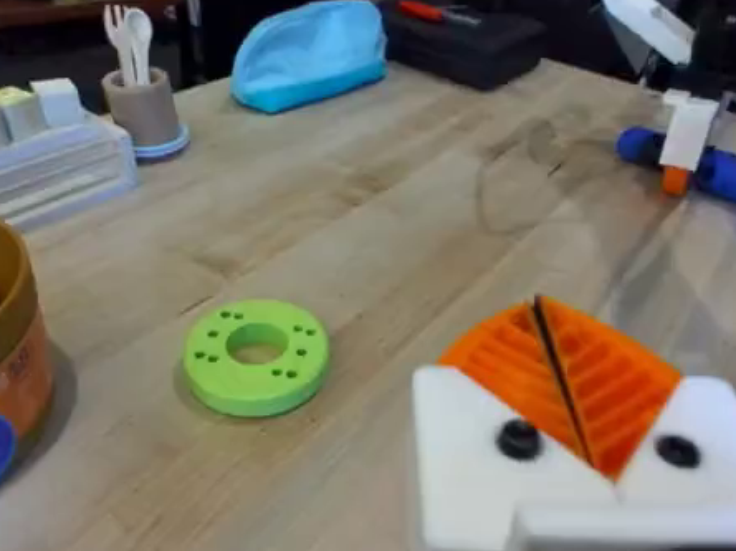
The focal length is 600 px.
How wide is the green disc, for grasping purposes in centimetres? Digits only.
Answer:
8.5
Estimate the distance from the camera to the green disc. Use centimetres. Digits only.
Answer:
34.4
